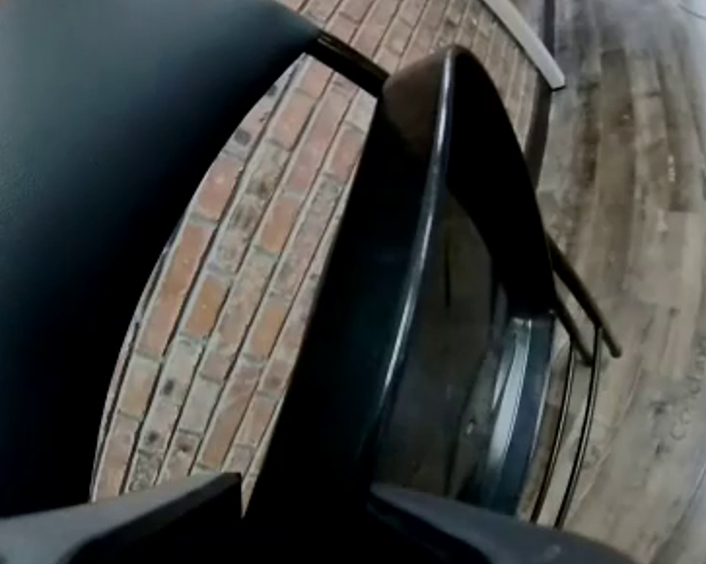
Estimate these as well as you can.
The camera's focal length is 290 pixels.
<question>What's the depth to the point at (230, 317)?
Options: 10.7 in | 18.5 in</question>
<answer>18.5 in</answer>
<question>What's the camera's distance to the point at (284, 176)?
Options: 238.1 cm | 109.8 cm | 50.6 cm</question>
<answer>50.6 cm</answer>
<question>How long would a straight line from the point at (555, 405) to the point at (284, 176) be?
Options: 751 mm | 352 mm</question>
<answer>751 mm</answer>
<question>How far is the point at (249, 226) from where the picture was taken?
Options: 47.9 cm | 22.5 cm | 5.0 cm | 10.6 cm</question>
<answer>47.9 cm</answer>
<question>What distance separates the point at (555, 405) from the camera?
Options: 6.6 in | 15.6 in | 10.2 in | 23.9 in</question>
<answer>23.9 in</answer>
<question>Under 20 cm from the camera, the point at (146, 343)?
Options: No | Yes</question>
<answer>No</answer>
